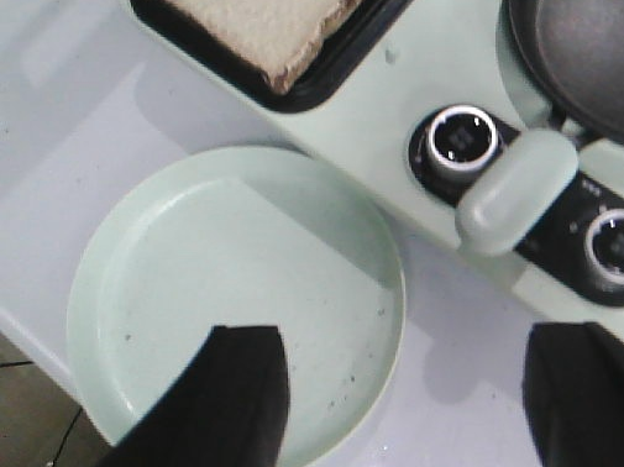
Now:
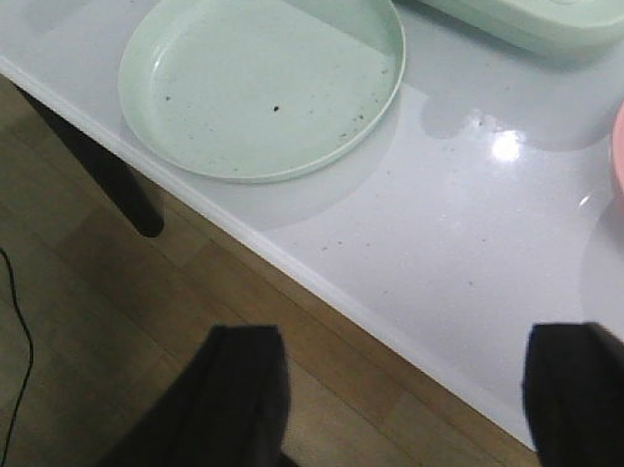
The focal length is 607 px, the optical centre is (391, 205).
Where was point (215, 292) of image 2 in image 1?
hidden
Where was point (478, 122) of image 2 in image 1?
[491, 394]
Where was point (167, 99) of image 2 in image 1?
[127, 338]
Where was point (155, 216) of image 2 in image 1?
hidden
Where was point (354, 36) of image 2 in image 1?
[345, 257]
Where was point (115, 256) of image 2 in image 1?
hidden
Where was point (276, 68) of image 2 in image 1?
[253, 300]
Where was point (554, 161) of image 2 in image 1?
hidden
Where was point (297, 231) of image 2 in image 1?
out of view
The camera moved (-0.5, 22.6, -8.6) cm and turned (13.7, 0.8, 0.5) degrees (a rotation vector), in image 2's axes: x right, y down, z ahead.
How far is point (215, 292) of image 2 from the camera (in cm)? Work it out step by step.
Match in image 1: hidden, so can't triangulate
Depth by eye ≈ 120.1 cm
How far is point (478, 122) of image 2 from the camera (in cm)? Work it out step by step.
Match in image 1: (491, 394)
Lens distortion: small
With the camera's turn undone = (491, 394) rotated by (-13.7, -0.8, -0.5) degrees = (496, 568)
Shift in y = 568 − 122 = 446 px
Pixels from centre = 568 − 205 = 363 px
Depth = (focal length × move down − pixels from centre × move ahead) / shift = (607 × 22.6 − 363 × (-8.6)) / 446 = (13718.2 − (-3121.8)) / 446 = 16840 / 446 = 37.8 cm
